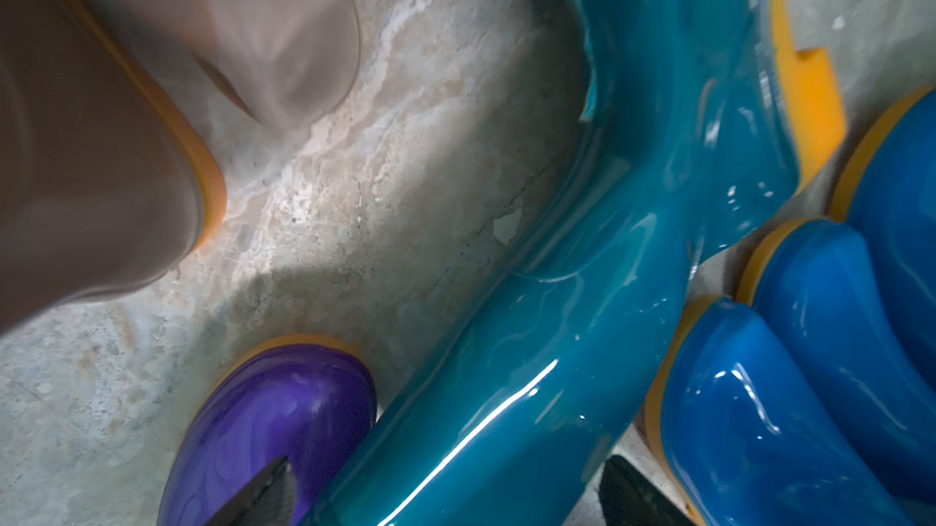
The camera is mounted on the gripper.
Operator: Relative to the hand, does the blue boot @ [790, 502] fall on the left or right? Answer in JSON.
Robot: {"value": "right"}
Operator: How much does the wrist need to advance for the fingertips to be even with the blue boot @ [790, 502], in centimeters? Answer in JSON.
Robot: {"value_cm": 6.3}
